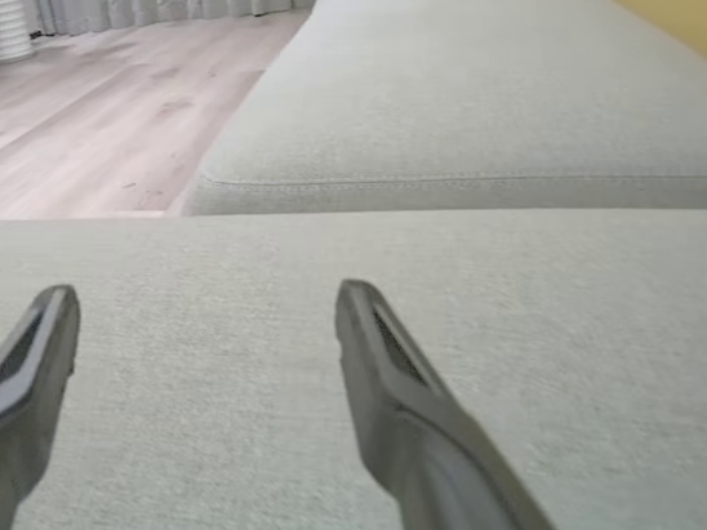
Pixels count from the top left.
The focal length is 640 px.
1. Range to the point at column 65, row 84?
Roughly 244.2 centimetres
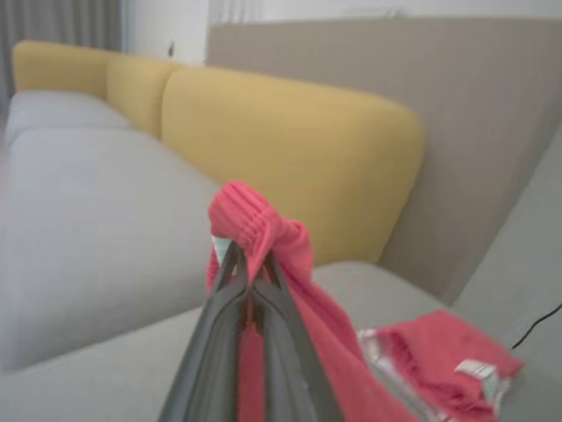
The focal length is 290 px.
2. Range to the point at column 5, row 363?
Roughly 34.5 centimetres
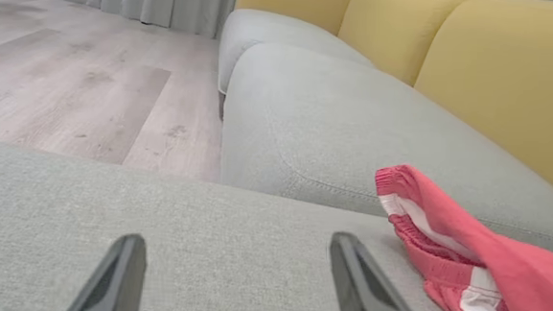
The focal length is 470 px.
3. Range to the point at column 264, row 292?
Roughly 26.9 centimetres
